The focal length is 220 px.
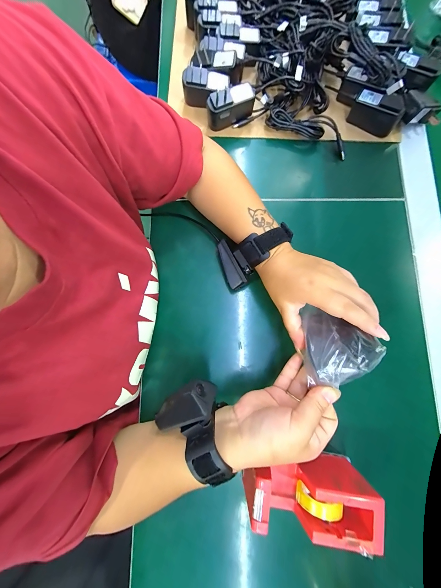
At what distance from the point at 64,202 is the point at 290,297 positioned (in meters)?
0.217

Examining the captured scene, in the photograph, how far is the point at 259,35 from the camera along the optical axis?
36.1 centimetres

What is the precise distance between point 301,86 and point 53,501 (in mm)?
544

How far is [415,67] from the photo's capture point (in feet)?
1.120

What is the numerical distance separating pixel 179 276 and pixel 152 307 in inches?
2.81

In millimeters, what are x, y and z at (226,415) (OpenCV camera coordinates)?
(6, 122, 225)

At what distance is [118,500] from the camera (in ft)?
0.748

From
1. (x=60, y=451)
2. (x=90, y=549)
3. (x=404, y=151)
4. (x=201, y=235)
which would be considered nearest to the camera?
(x=60, y=451)

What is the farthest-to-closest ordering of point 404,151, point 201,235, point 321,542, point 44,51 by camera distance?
1. point 404,151
2. point 201,235
3. point 321,542
4. point 44,51

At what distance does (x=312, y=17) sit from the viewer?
0.333 m

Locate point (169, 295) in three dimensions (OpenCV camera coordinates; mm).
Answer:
(-76, 2, 333)

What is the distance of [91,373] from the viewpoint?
0.648ft

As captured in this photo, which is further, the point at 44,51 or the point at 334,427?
the point at 334,427

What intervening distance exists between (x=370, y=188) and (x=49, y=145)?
413 millimetres

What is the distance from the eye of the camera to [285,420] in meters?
0.193

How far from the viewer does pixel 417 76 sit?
1.136 ft

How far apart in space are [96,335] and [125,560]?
586 mm

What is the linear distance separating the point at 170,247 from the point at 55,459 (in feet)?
0.866

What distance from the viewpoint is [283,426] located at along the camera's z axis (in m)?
0.189

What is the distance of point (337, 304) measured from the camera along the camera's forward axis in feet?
0.682

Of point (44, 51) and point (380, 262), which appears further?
point (380, 262)

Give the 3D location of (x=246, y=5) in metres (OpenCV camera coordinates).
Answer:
(0.044, -0.494, 0.385)

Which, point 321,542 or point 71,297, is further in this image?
point 321,542
